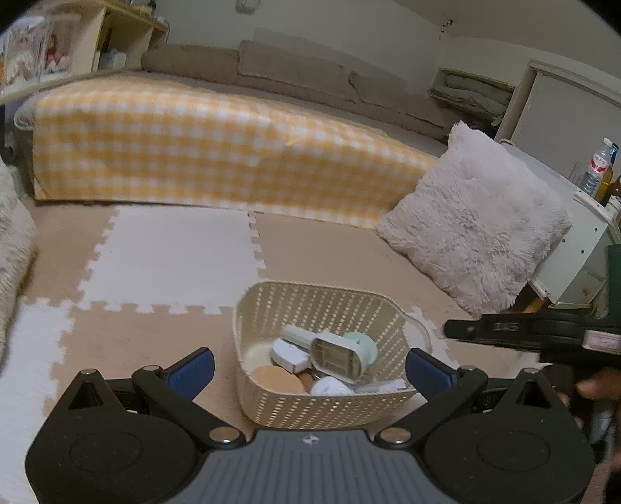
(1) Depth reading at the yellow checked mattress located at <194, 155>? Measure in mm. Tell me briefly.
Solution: 479 mm or so.
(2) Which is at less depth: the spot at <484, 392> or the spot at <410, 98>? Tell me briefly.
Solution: Looks like the spot at <484, 392>.
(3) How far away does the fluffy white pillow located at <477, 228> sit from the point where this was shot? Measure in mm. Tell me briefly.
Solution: The fluffy white pillow located at <477, 228> sits about 517 mm away.
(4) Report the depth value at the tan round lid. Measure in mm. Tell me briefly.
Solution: Estimated at 302 mm.
